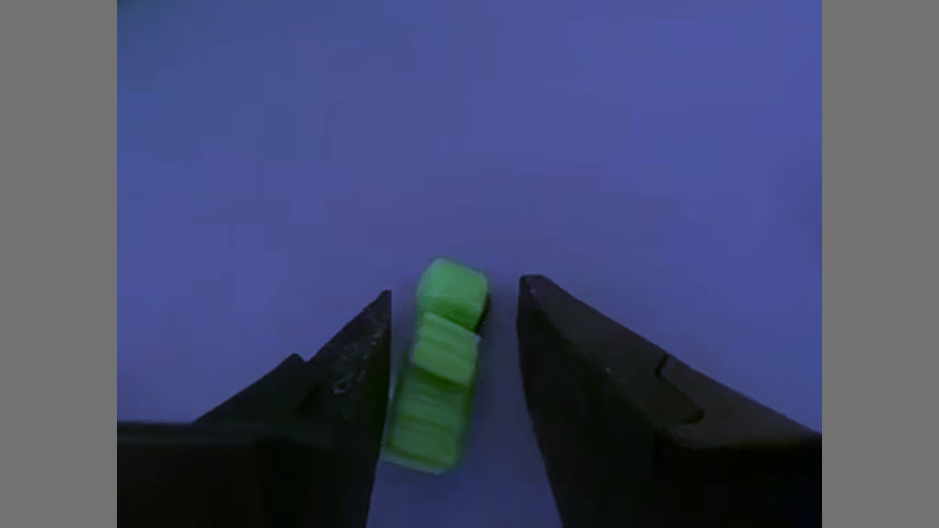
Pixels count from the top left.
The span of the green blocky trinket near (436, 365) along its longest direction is 3.3 cm.
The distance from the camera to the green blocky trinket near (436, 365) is 9.3 cm.
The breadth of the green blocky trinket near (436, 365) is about 1.1 cm.
